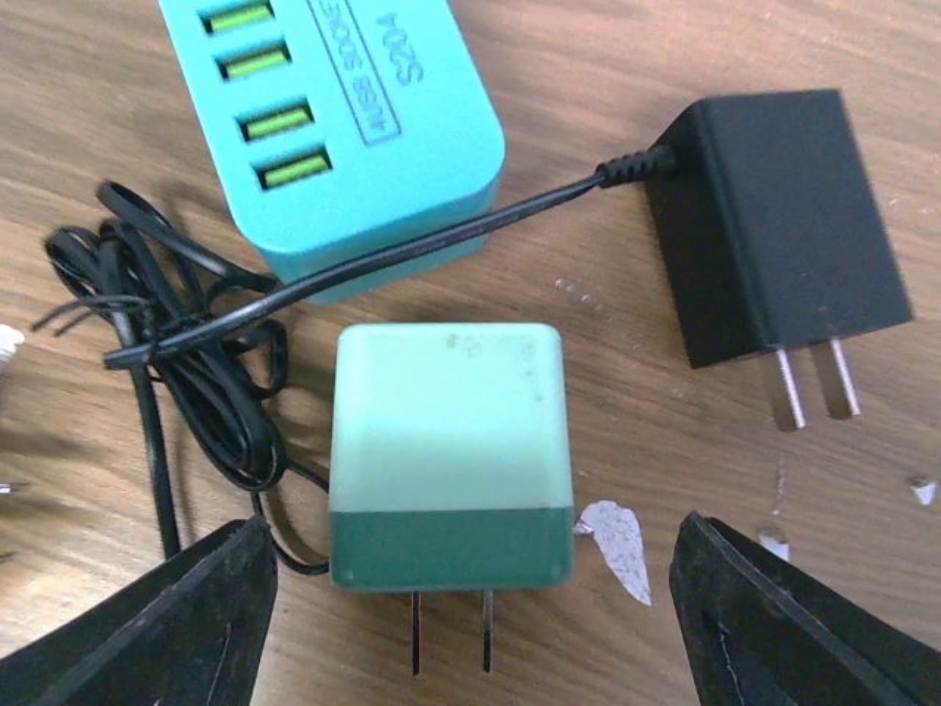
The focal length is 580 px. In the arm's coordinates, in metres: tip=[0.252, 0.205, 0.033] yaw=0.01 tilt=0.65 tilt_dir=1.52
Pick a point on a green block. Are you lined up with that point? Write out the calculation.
Green block: at (452, 466)
Spot straight below the gripper: (475, 553)
Gap right in the picture ~ -0.004 m
Gap up in the picture ~ 0.014 m
Picture right, in the arm's axes = (cos(yaw), sin(yaw)) = (cos(0.01), sin(0.01)) = (1.000, 0.010)
Picture up, in the arm's axes = (-sin(yaw), cos(yaw)) = (-0.010, 1.000)
Move = gap right * picture right + gap up * picture up = -0.004 * (1.000, 0.010) + 0.014 * (-0.010, 1.000) = (-0.004, 0.014) m
Target = tip + move = (0.252, 0.205) + (-0.004, 0.014) = (0.248, 0.219) m
Distance to move = sqrt((-0.004)**2 + 0.014**2) = 0.015 m
Lined up (within 0.02 m)? 0.015 < 0.02, so yes
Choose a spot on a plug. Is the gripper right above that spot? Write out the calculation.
Plug: at (775, 249)
Spot straight below the gripper: (475, 553)
Gap right in the picture ~ 0.055 m
Gap up in the picture ~ 0.051 m
Picture right, in the arm's axes = (cos(yaw), sin(yaw)) = (cos(0.01), sin(0.01)) = (1.000, 0.010)
Picture up, in the arm's axes = (-sin(yaw), cos(yaw)) = (-0.010, 1.000)
Move = gap right * picture right + gap up * picture up = 0.055 * (1.000, 0.010) + 0.051 * (-0.010, 1.000) = (0.054, 0.052) m
Target = tip + move = (0.252, 0.205) + (0.054, 0.052) = (0.306, 0.257) m
Distance to move = sqrt(0.054**2 + 0.052**2) = 0.075 m
Lined up (within 0.02 m)? 0.075 >= 0.02, so no
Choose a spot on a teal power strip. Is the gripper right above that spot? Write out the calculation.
Teal power strip: at (355, 133)
Spot straight below the gripper: (475, 553)
Gap right in the picture ~ -0.021 m
Gap up in the picture ~ 0.070 m
Picture right, in the arm's axes = (cos(yaw), sin(yaw)) = (cos(0.01), sin(0.01)) = (1.000, 0.010)
Picture up, in the arm's axes = (-sin(yaw), cos(yaw)) = (-0.010, 1.000)
Move = gap right * picture right + gap up * picture up = -0.021 * (1.000, 0.010) + 0.070 * (-0.010, 1.000) = (-0.022, 0.070) m
Target = tip + move = (0.252, 0.205) + (-0.022, 0.070) = (0.230, 0.275) m
Distance to move = sqrt((-0.022)**2 + 0.070**2) = 0.073 m
Lined up (within 0.02 m)? 0.073 >= 0.02, so no
